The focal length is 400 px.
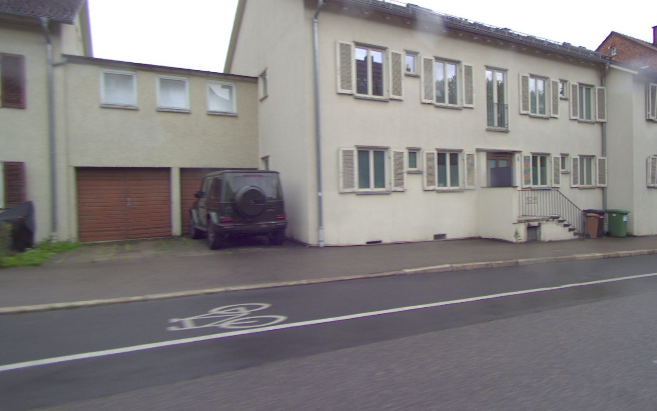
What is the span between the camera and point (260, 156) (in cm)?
1456

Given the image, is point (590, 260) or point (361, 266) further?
point (361, 266)

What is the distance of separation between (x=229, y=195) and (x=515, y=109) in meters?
10.8

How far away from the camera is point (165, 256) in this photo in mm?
8445

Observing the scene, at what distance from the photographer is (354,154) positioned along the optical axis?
11544 millimetres

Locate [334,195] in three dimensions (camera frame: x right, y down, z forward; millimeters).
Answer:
(196, -276, 11225)

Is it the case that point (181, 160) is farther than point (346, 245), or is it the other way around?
point (181, 160)

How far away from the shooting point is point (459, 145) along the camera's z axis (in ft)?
43.5

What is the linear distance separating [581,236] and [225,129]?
12948mm

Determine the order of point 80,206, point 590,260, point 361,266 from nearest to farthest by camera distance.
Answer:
1. point 590,260
2. point 361,266
3. point 80,206

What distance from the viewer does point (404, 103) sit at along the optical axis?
40.0 feet

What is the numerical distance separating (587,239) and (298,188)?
9563 mm

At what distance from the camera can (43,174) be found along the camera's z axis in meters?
12.1

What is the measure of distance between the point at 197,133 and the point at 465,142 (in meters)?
9.09

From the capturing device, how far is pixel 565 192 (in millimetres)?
15849

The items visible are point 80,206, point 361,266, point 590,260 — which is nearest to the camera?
point 590,260

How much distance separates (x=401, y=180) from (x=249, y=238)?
4766 millimetres

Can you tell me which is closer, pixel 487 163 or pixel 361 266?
pixel 361 266

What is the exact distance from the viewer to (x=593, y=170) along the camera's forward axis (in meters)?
16.5

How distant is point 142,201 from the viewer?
13.5m

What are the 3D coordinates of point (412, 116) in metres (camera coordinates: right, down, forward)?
(2.60, -2.63, 12.31)

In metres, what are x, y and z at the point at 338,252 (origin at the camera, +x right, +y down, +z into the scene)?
(0.31, 1.25, 11.32)

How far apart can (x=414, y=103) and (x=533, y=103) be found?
228 inches
